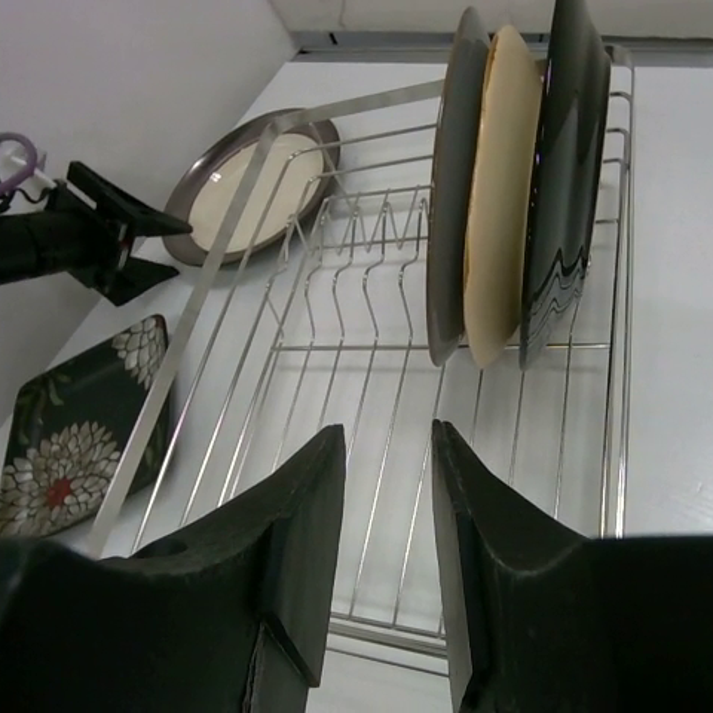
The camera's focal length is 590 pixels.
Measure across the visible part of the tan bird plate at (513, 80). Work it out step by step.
Physical size ≈ 18.2 cm
Opposite edges: (484, 366), (515, 30)
Apparent size = √((515 - 484)² + (366 - 30)²) = 337 px
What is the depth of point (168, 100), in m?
0.720
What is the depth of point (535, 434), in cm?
39.6
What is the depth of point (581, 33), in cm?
26.2
